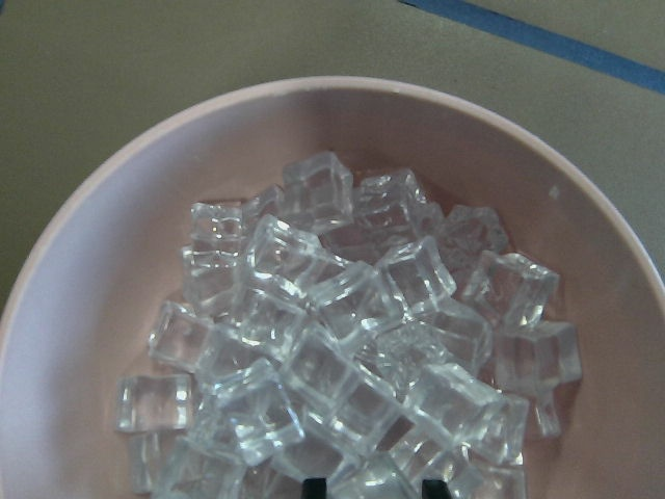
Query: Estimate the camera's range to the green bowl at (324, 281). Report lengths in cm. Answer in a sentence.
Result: I can't tell, because I don't see any green bowl.
